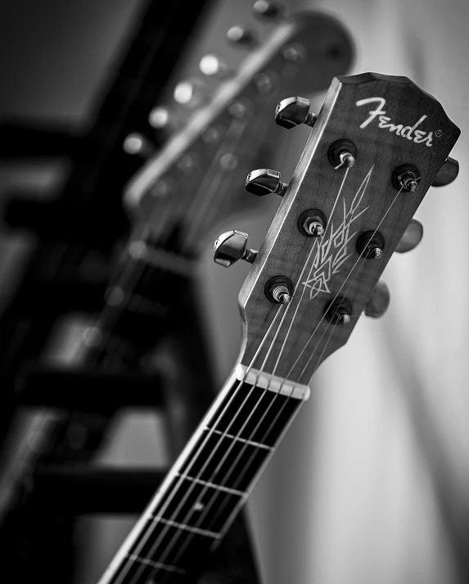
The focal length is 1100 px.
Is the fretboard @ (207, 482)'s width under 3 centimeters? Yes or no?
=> no
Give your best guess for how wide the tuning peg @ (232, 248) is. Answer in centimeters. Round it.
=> Probably around 2 centimeters.
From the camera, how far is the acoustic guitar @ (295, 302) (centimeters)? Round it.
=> Somewhere near 63 centimeters.
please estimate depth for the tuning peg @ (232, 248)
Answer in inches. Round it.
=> The camera is 24 inches from the tuning peg @ (232, 248).
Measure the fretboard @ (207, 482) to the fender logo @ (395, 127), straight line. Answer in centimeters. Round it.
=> About 25 centimeters, straight-line.
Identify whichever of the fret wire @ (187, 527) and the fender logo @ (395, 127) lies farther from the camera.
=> The fret wire is further away.
